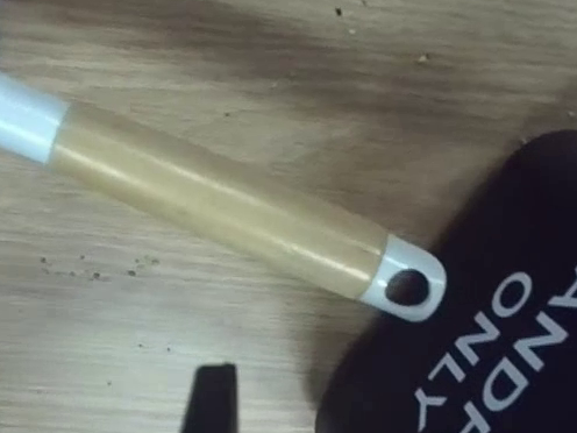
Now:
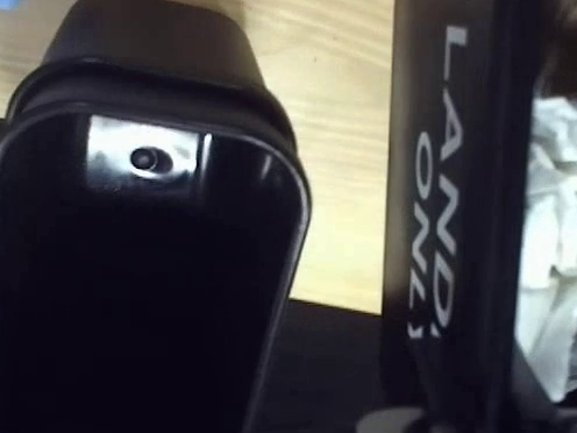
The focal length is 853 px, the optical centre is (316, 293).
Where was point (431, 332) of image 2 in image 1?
moved
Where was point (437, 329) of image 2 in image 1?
moved
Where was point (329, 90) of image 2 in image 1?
out of view
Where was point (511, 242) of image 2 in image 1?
moved
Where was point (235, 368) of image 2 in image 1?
out of view
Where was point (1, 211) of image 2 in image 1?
out of view
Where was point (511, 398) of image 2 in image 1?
on the gripper
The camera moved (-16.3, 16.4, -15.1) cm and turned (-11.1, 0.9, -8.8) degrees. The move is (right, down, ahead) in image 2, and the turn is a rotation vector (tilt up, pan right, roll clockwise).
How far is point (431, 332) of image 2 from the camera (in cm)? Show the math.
In image 1: it moved, so can't triangulate
Estimated depth: about 17.1 cm
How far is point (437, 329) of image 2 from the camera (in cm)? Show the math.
In image 1: it moved, so can't triangulate
Estimated depth: about 16.7 cm
